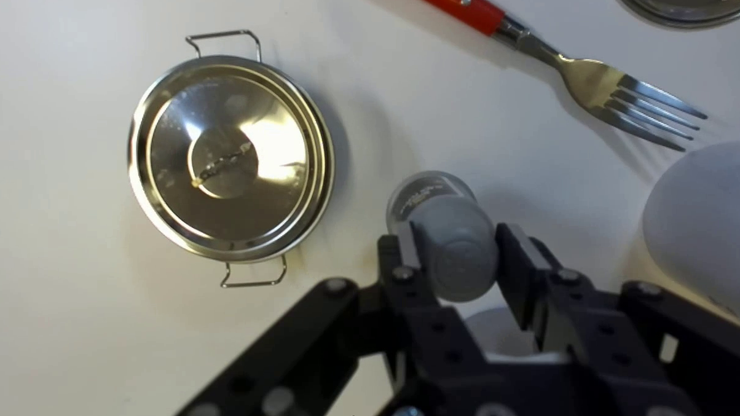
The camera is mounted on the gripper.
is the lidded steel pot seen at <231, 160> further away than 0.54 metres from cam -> Nope.
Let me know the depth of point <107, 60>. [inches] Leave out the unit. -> 10.1
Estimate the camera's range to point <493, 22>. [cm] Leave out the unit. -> 22.0
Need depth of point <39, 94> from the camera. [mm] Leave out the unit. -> 265
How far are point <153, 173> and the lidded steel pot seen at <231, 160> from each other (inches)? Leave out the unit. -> 1.6
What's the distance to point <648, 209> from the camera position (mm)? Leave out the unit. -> 233
